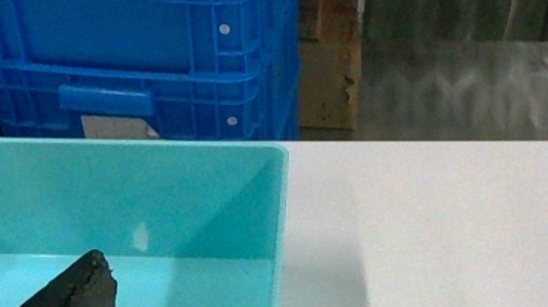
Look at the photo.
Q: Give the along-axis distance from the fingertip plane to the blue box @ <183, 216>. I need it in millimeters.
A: 271 millimeters
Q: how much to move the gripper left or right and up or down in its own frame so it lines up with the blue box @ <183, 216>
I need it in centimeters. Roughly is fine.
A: left: 10 centimeters, down: 22 centimeters
